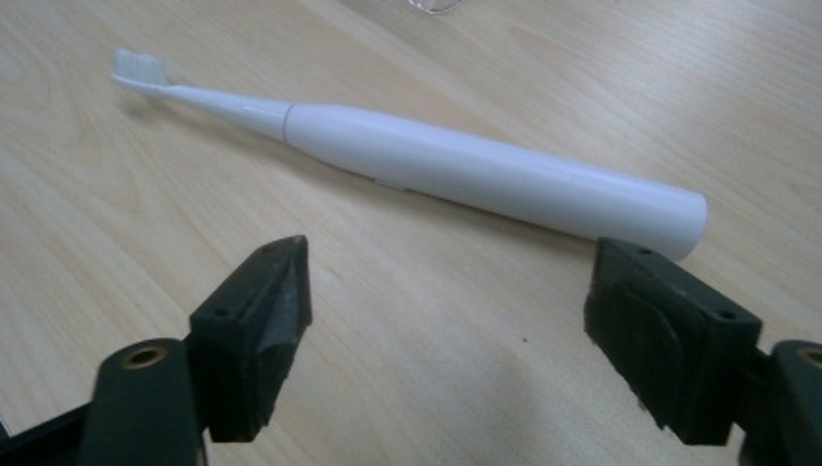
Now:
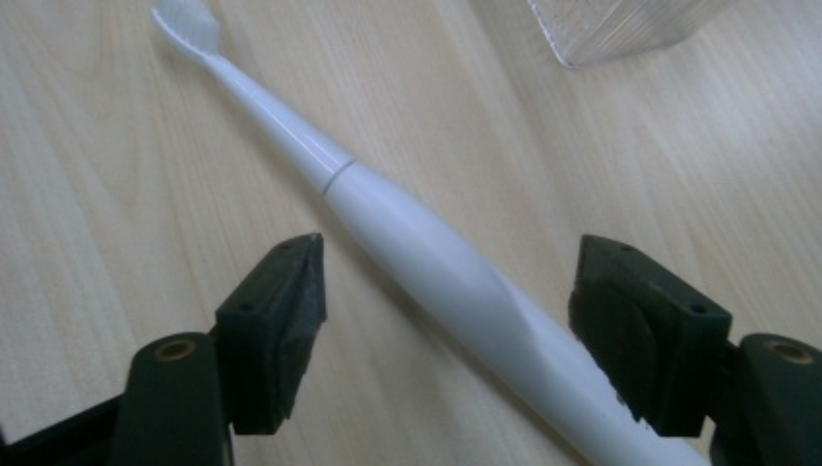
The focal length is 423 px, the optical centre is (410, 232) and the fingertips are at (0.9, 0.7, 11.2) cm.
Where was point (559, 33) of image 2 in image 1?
out of view
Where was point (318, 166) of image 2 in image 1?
[268, 117]
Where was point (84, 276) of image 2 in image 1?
[117, 271]
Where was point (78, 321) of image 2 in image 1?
[123, 303]
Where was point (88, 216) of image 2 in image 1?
[106, 230]
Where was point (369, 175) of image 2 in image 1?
[312, 107]
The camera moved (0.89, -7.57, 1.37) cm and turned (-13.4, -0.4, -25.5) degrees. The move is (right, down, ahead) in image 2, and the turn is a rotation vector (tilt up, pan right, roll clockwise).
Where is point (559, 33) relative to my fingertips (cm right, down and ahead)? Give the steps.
In image 1: out of view, so can't triangulate
Depth by eye ≈ 17.3 cm
Right of the camera = (x - centre x) × depth / focal length = (559 - 410) × 17.3 / 423 = 6.1 cm
Down from the camera = (y - centre y) × depth / focal length = (33 - 232) × 17.3 / 423 = -8.1 cm
Offset = (right, down, depth) - fingertips = (6.1, -8.1, 17.3) - (0.9, 0.7, 11.2) = (5.2, -8.8, 6.1) cm
Between the fingers? no
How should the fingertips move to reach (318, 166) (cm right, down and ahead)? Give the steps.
In image 1: (268, 117)
Lens distortion: small
With the camera's turn undone = (268, 117) rotated by (13.4, 0.4, 25.5) degrees = (349, -53)
Disparity in y = -53 - 166 = -219 px
Pixels from centre = -53 - 232 = -285 px
Depth = (focal length × move down - pixels from centre × move ahead) / disparity = (423 × (-7.57) - (-285) × 1.37) / (-219) = (-3202.11 - (-390.45)) / (-219) = -2811.66 / (-219) = 12.8 cm
Right of the camera = (x - centre x) × depth / focal length = (318 - 410) × 12.8 / 423 = -2.8 cm
Down from the camera = (y - centre y) × depth / focal length = (166 - 232) × 12.8 / 423 = -2.0 cm
Offset = (right, down, depth) - fingertips = (-2.8, -2.0, 12.8) - (0.9, 0.7, 11.2) = (-3.7, -2.7, 1.6) cm
Between the fingers? no
